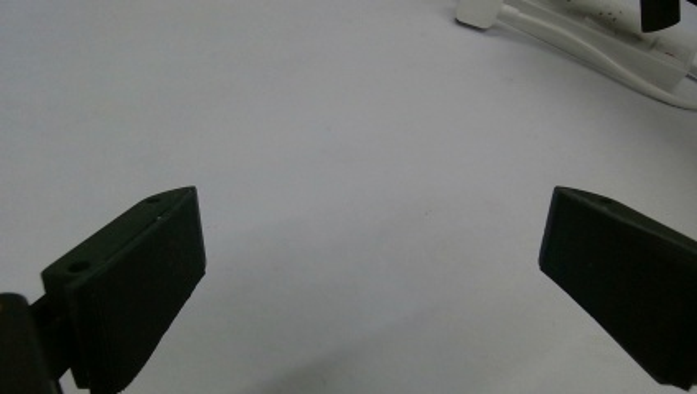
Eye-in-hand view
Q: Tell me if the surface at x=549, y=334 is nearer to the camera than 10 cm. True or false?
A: false
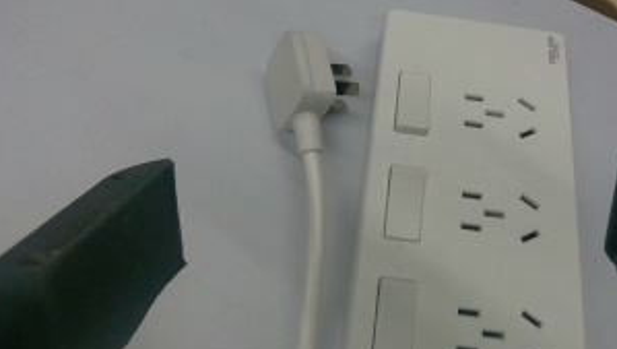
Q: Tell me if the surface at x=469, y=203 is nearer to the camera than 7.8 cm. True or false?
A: false
